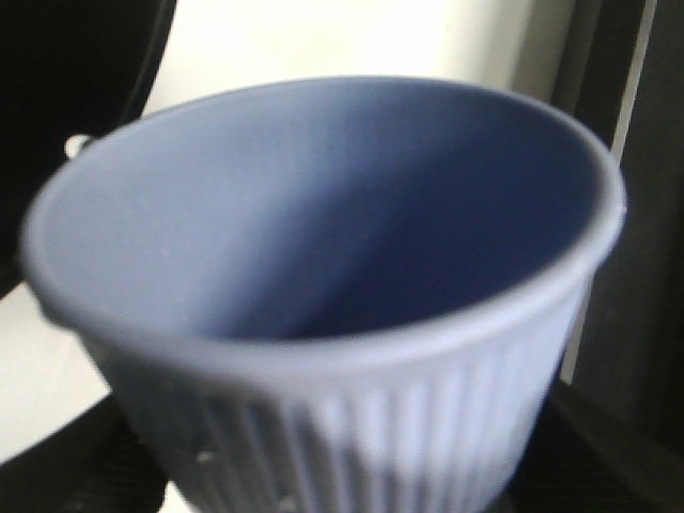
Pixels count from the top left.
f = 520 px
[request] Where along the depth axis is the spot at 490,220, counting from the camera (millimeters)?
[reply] 103 mm
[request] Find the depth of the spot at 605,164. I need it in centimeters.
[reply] 7.6 cm
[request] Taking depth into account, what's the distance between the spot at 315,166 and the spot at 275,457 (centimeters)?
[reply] 7.1 cm
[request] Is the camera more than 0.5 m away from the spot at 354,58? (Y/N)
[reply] N
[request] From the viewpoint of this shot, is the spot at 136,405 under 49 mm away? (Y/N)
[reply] N
